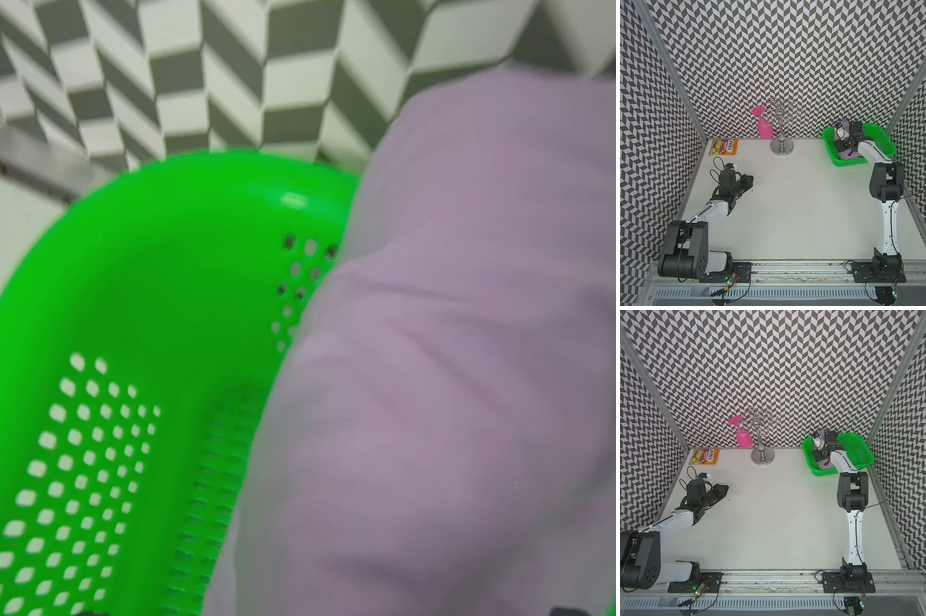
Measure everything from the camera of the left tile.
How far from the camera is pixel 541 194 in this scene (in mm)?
132

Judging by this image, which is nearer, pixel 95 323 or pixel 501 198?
pixel 501 198

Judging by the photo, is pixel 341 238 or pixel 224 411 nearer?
pixel 341 238

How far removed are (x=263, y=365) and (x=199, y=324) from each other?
0.123ft

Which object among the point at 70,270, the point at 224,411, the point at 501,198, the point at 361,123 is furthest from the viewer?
the point at 224,411

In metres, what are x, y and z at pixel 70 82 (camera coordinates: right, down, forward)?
(-0.108, -0.095, 0.221)

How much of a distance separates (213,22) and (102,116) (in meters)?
0.090

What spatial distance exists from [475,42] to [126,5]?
0.121 meters

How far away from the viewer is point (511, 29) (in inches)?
5.59

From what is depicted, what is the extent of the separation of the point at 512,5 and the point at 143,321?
0.152 m

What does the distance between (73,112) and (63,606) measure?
0.206 m

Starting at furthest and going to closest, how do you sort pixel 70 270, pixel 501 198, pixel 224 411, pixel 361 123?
pixel 224 411, pixel 361 123, pixel 70 270, pixel 501 198

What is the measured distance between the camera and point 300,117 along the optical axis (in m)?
0.191

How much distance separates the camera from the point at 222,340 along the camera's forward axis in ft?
0.709

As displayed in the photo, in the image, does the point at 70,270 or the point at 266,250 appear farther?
the point at 266,250

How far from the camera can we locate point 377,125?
18.3 centimetres

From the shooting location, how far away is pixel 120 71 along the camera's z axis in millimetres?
207

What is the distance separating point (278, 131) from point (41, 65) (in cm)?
11.6

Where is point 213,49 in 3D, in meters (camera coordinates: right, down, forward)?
(-0.035, -0.087, 0.181)

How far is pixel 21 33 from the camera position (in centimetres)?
20.7

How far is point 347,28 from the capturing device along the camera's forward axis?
15.8 cm

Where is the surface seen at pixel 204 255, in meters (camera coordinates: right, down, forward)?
(-0.039, -0.018, 0.184)

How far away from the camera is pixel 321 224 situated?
0.174 metres
